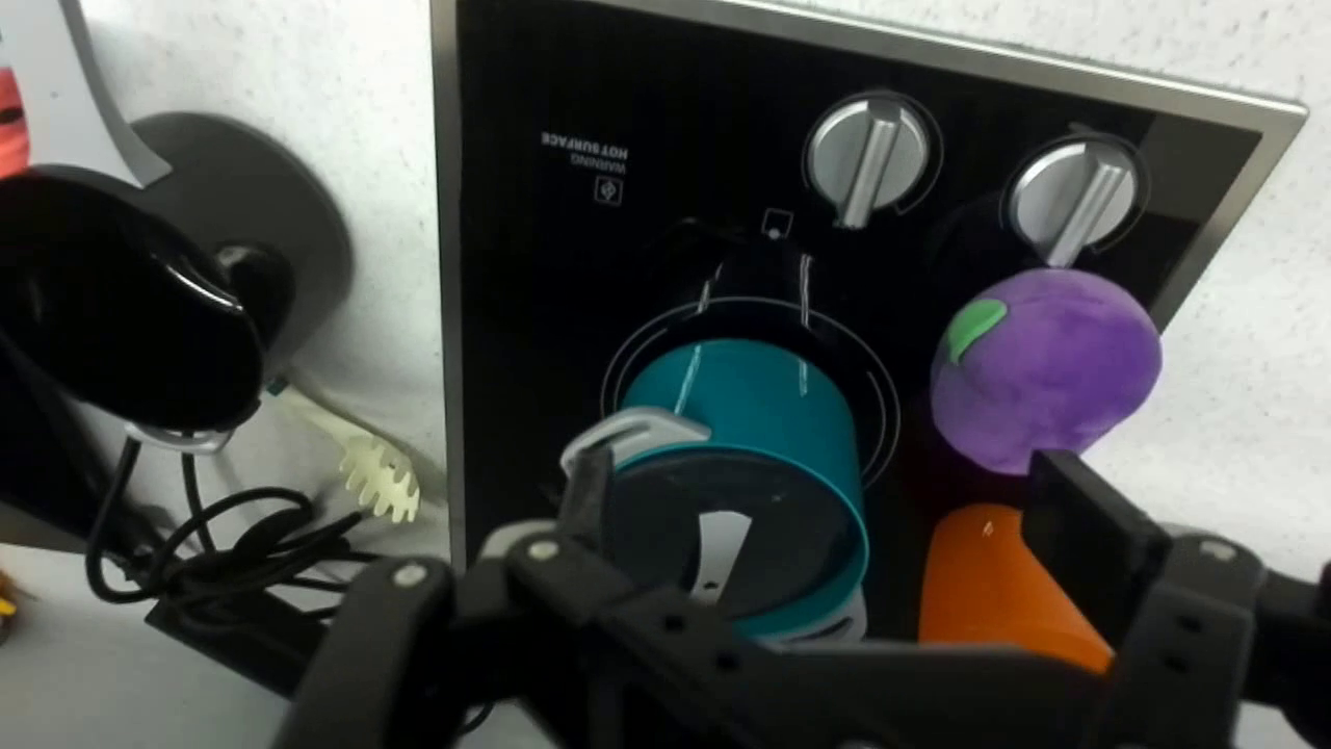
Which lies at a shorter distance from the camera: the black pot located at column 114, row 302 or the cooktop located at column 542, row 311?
the black pot
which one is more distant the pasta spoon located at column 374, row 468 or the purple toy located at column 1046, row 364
the pasta spoon
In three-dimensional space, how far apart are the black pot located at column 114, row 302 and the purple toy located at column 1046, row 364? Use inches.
13.0 inches
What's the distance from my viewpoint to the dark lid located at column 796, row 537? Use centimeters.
28.6 centimeters
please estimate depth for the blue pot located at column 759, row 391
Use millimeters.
296 millimeters
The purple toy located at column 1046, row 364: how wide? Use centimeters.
8.1 centimeters
